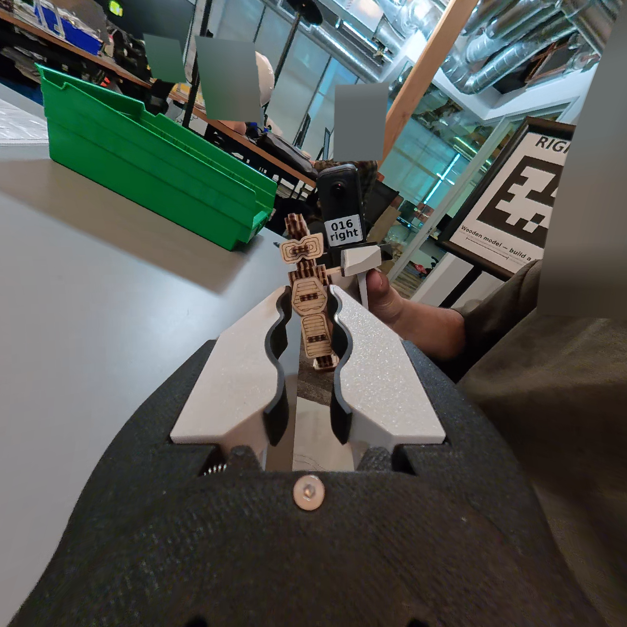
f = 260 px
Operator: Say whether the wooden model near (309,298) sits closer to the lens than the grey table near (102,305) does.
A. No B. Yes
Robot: B
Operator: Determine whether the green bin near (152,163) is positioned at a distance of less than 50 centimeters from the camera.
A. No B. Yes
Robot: B
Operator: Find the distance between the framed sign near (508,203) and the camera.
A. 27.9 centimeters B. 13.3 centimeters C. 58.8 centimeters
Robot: C
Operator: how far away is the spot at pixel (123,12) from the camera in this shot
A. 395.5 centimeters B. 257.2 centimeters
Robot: A
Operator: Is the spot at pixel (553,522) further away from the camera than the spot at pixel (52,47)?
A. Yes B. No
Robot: B
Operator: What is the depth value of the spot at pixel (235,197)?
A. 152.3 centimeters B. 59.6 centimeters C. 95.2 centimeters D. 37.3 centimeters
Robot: D
